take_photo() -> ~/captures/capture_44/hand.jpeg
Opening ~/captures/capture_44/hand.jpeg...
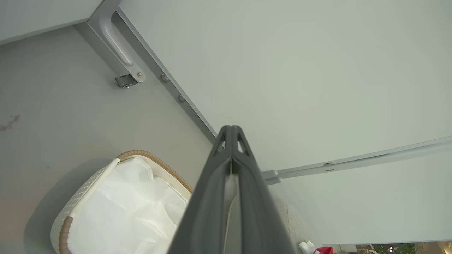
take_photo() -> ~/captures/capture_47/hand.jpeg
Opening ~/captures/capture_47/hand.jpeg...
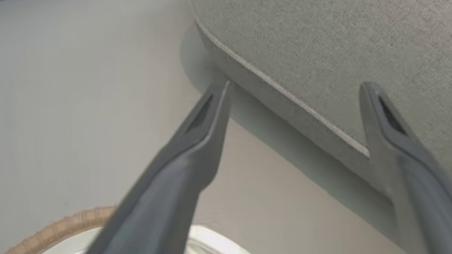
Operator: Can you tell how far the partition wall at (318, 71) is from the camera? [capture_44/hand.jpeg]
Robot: I'd estimate 21.1 in.
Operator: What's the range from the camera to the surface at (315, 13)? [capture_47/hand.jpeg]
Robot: 10.3 in or so.
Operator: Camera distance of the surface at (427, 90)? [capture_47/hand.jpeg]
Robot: 9.5 in, roughly.
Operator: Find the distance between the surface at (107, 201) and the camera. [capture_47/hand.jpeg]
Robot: Roughly 14.5 in.
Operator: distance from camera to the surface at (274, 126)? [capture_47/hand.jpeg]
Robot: The camera is 18.2 in from the surface at (274, 126).
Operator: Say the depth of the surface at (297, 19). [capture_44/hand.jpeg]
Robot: Approximately 18.2 in.
